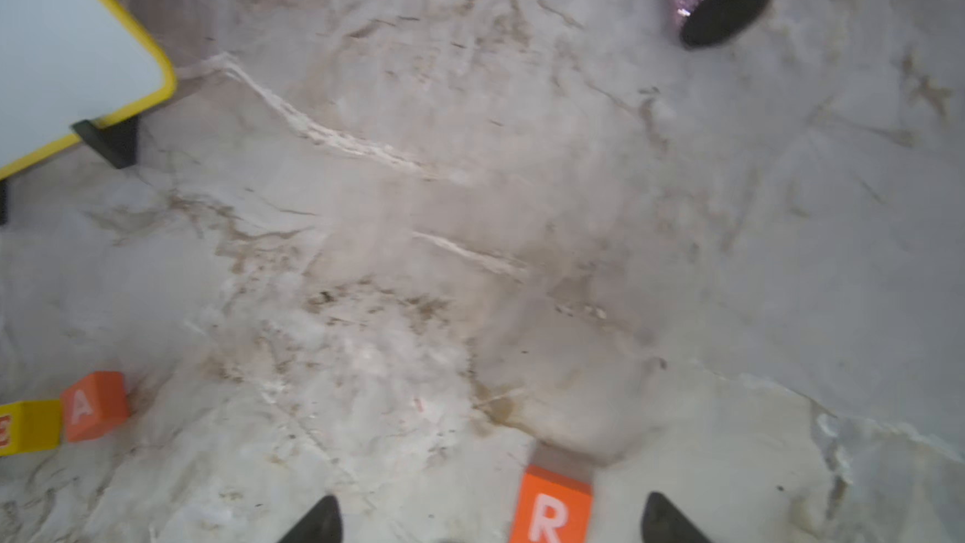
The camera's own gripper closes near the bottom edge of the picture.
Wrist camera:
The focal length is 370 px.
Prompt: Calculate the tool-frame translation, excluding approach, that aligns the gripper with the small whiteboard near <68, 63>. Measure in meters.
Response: left by 0.256 meters / up by 0.109 meters

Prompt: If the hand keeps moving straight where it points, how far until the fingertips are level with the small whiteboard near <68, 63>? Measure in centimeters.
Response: 19.3 centimeters

